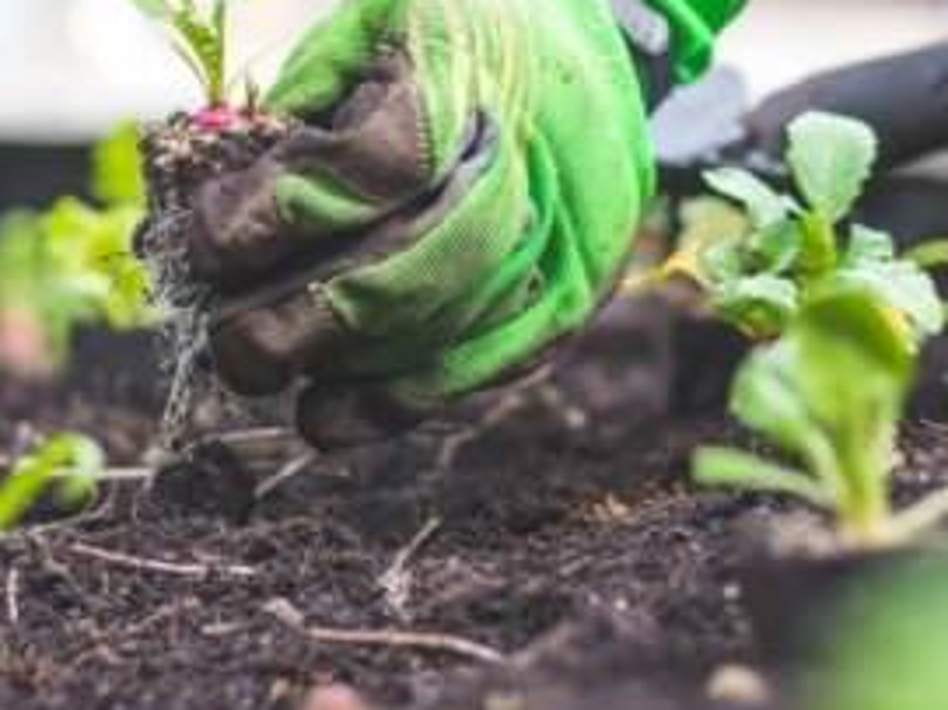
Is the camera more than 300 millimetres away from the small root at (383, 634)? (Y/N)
Y.
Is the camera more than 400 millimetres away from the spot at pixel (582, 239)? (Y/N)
Y.
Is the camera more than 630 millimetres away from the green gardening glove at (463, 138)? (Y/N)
Y.
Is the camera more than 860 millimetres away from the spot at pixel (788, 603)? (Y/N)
N.
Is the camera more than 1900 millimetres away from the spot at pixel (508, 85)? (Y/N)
N.
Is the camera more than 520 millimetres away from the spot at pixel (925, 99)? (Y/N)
Y.
